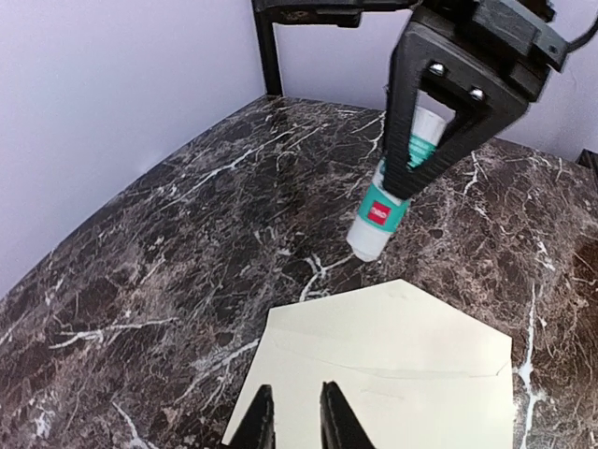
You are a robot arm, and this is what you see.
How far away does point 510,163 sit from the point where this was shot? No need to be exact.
41 cm
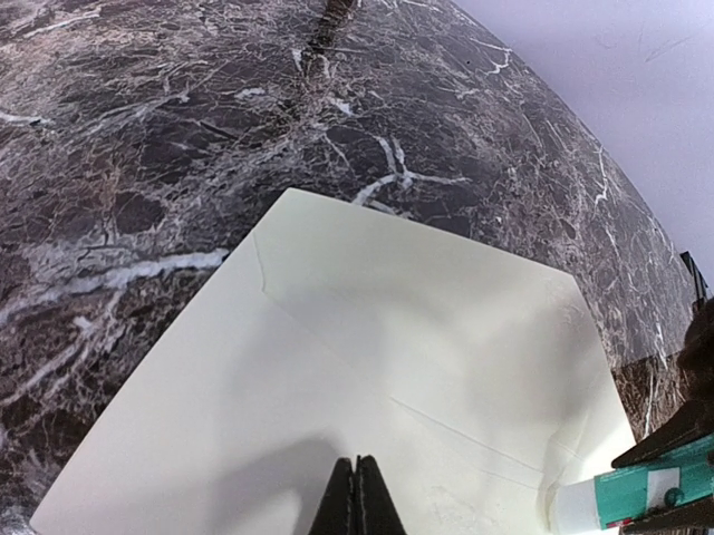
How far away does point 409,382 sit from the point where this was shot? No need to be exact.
12 cm
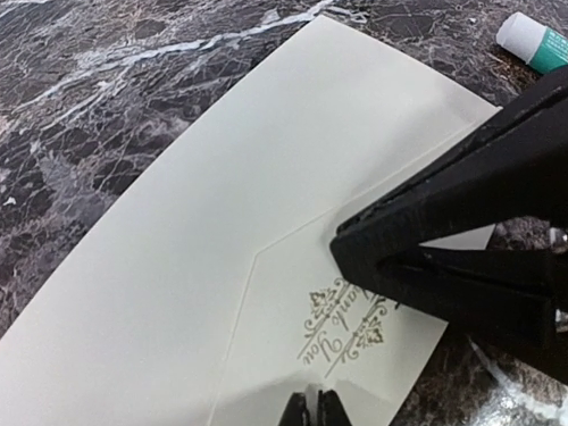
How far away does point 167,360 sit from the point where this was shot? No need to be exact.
10 cm
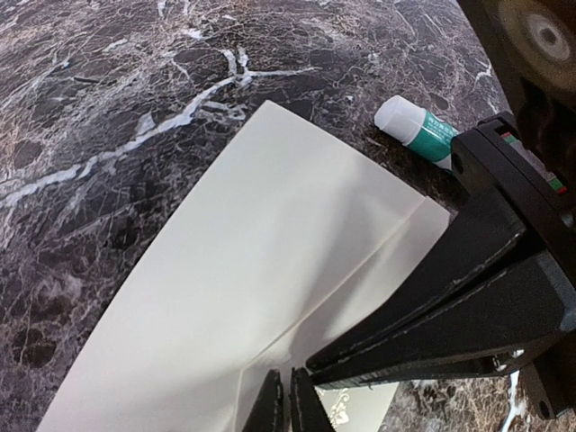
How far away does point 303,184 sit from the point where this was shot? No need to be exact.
13 cm
